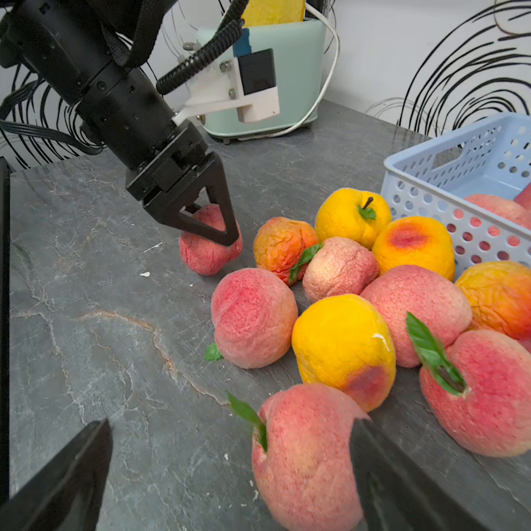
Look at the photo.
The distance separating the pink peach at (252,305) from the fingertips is 112 mm.
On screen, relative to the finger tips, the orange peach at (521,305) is higher.
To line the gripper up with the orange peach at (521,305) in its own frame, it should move 198 mm to the right and 26 mm down.
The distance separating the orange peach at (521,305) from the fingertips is 227 mm.
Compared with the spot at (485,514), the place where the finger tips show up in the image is higher.
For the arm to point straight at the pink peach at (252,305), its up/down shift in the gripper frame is 27 mm down.
